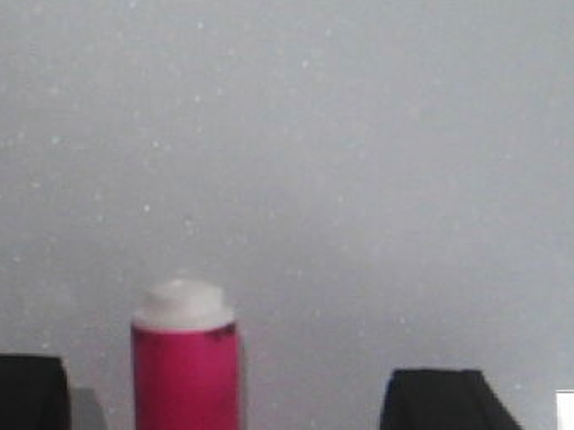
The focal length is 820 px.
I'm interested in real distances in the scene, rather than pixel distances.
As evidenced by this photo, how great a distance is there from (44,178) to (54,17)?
25 millimetres

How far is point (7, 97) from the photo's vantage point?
127 millimetres

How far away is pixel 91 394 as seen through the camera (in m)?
0.129

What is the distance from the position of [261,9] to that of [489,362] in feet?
0.218

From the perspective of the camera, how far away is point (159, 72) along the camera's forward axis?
0.421 ft

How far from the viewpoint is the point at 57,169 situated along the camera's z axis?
128mm

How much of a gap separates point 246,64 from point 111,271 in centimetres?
3.9

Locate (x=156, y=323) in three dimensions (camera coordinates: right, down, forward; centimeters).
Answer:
(-1.9, 1.6, 11.6)

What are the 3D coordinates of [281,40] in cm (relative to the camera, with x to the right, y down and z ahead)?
(-0.1, -2.7, 12.9)

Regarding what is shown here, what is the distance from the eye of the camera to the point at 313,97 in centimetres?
13.0

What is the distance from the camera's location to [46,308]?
5.05 inches

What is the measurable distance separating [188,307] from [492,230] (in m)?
0.050

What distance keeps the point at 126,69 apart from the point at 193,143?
1.6 centimetres

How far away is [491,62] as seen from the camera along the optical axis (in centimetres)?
13.2

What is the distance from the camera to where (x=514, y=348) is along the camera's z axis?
0.134 m

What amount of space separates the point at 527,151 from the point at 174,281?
2.33 inches

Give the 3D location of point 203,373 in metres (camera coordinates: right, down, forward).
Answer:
(-0.012, 0.023, 0.115)

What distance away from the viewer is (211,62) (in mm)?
129
